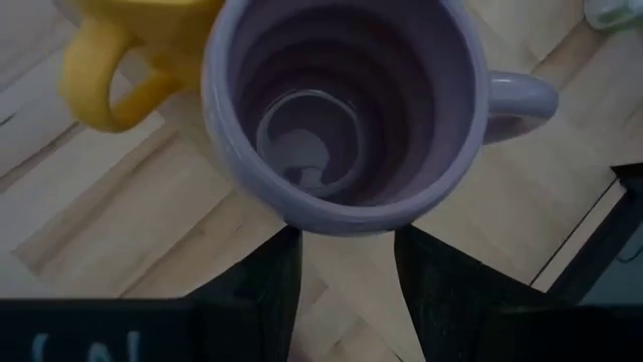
1. Estimate depth: the spot at pixel 116,127. Give it in mm. Roughly is fine. Reply in plain English.
The depth is 117 millimeters.
2. quick q: the spot at pixel 515,209 farther from cam than the spot at pixel 159,345? Yes or no?
yes
3. What's the spatial distance between the spot at pixel 96,202 and the spot at pixel 116,127? Give it in mm. Roughly is fine. Reply in plain English.
Best guess: 230 millimeters.
4. How far off is the spot at pixel 96,202 from whoever took this picture? Give it in mm. Roughly is fine. Reply in plain English.
The depth is 299 millimeters.
5. What is the depth value of the spot at pixel 353,328? Give it in mm. Roughly is fine. Reply in plain English.
I'd say 341 millimeters.
6. Camera distance of the spot at pixel 511,180? Give it in mm. Roughly is fine. Reply in plain English.
It's roughly 387 millimeters from the lens.
7. Compute the depth of the spot at pixel 534,267 in camera coordinates. Give it in mm. Roughly is fine. Reply in plain English.
Approximately 387 millimeters.
8. how far is the spot at pixel 353,328 from the spot at pixel 534,267 in real life
Give it in mm. Roughly is fine. Reply in plain English.
About 233 millimeters apart.
